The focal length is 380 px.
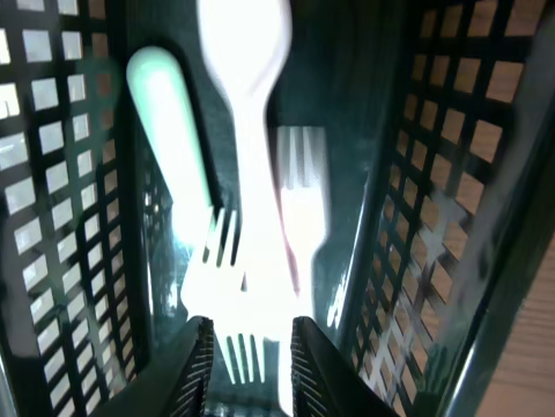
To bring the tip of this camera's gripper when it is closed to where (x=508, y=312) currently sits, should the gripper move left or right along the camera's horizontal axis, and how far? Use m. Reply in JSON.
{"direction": "right", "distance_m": 0.055}

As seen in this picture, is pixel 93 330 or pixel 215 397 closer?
pixel 93 330

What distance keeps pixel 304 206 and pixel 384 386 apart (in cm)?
7.0

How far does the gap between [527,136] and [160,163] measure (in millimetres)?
121

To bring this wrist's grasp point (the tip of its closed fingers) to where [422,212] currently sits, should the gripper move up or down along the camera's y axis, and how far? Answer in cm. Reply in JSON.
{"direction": "up", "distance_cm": 3.3}

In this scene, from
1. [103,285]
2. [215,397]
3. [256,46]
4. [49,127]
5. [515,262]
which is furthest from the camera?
[215,397]

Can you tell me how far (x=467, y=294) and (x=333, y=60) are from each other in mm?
93

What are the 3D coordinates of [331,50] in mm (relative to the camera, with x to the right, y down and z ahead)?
(19, -58, 138)

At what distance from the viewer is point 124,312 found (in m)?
0.17

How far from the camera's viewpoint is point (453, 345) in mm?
90

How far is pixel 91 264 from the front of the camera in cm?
13.5

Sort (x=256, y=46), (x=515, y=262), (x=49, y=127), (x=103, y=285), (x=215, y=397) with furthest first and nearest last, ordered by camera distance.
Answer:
(x=215, y=397), (x=103, y=285), (x=256, y=46), (x=49, y=127), (x=515, y=262)

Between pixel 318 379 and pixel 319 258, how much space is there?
0.11m

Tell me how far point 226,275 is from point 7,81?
0.343ft

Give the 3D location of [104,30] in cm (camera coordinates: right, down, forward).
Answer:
(-5.9, -6.1, 12.3)

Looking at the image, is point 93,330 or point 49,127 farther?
point 93,330

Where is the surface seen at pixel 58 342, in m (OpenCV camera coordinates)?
(-0.073, 0.044, 0.119)

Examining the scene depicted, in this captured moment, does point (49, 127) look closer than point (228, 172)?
Yes

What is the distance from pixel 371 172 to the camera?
0.16 metres

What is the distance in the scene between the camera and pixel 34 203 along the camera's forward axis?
0.326 feet

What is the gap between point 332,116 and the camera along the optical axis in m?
0.15

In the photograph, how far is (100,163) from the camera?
0.430 feet

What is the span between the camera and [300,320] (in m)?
0.09

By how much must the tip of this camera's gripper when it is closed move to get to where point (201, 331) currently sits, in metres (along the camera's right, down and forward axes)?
(-0.009, -0.008, -0.015)

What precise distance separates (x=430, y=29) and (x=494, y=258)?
0.07 metres

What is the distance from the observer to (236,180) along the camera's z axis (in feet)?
0.52

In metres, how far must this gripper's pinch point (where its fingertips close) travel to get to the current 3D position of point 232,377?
0.12
